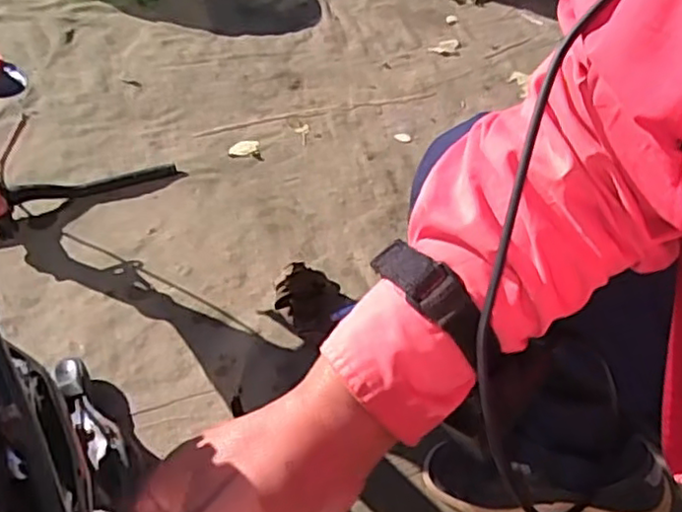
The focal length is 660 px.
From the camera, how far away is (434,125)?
125.3cm

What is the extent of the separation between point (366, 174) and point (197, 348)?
42.6 centimetres

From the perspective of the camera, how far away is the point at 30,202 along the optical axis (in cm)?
111.6

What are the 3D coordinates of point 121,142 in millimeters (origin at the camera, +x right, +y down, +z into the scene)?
(-391, -206, 1264)

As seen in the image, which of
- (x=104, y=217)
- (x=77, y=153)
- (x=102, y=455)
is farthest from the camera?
(x=77, y=153)

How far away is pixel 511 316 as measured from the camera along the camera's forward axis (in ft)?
1.06

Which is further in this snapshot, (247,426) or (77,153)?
(77,153)

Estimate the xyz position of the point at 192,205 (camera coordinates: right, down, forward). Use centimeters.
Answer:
(-23.9, -8.3, 113.3)

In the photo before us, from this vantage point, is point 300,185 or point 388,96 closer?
point 300,185

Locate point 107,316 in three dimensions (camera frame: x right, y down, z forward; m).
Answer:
(-0.317, 0.083, 0.971)

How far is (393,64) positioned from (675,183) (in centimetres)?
120.0

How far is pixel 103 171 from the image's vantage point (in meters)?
1.22

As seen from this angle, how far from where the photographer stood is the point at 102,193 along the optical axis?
1.16 meters

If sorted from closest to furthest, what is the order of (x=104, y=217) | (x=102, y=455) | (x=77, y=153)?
(x=102, y=455)
(x=104, y=217)
(x=77, y=153)

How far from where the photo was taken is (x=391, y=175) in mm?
1144

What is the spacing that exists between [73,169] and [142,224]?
233 millimetres

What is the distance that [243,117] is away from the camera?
1.30 m

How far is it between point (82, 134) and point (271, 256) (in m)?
0.50

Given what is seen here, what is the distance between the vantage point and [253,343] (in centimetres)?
91.5

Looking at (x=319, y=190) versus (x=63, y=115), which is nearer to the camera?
(x=319, y=190)

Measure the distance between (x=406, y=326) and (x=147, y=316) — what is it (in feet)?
2.34

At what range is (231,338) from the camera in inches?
36.51

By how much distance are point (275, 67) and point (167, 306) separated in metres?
0.67
